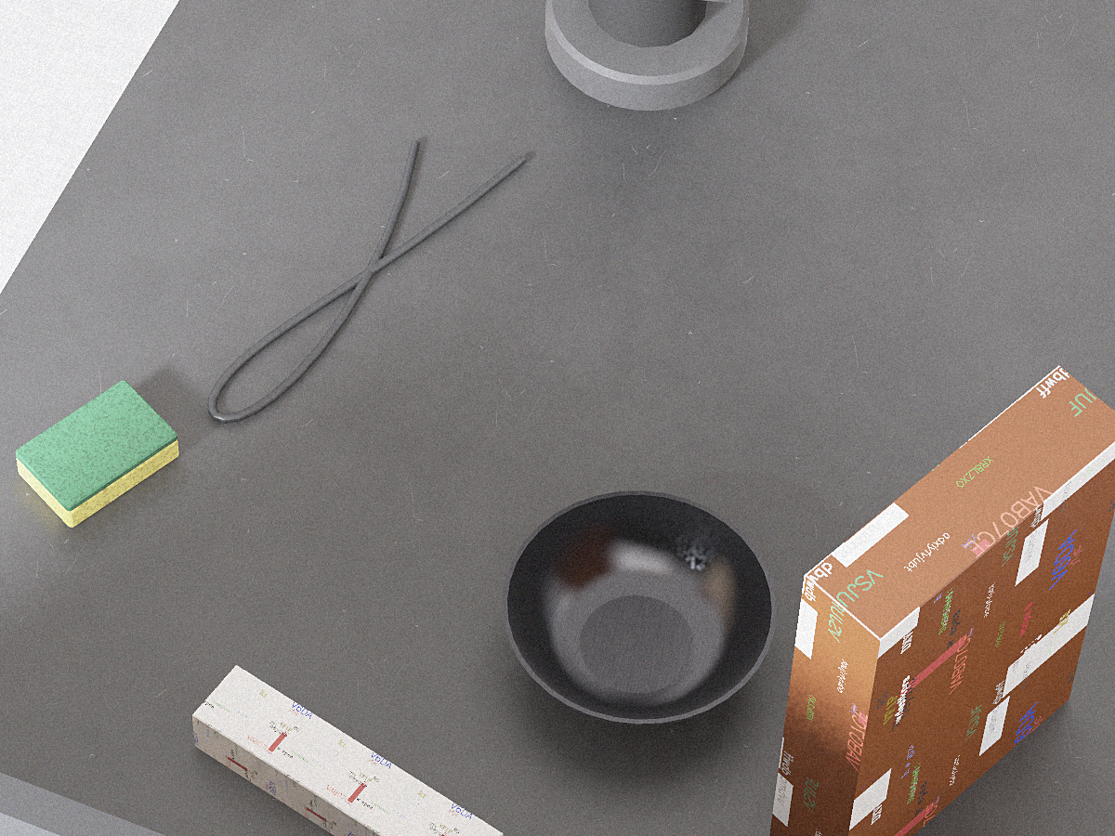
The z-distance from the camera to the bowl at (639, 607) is 2.5 m.
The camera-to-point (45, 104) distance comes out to 3.8 m.
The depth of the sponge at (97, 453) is 2.6 m.
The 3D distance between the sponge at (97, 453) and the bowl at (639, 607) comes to 0.3 m.
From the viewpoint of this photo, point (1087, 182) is 2.7 m away.
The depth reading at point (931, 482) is 2.3 m.
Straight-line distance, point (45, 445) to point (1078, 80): 0.7 m.
